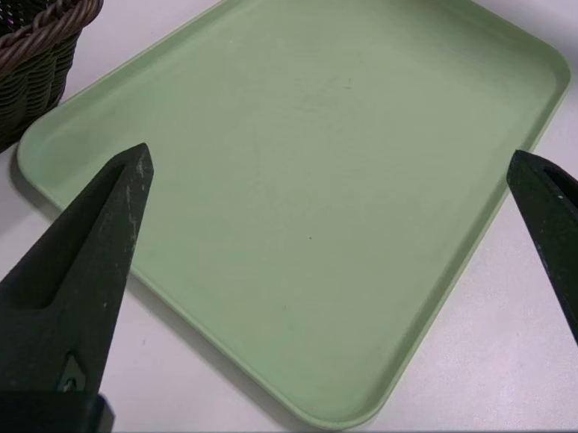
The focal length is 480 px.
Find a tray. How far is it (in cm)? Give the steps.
Location: (335, 105)
Edge pixels: (130, 60), (468, 257)
Size in pixels = sqrt((468 - 130)^2 + (257 - 60)^2) = 391 px
Actual size: about 27.3 cm
Distance from the camera = focal length * actual size / size in pixels = 480 * 27.3 / 391 = 33.5 cm
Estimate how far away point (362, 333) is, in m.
0.28
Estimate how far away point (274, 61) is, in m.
0.38
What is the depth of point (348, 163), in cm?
34.1
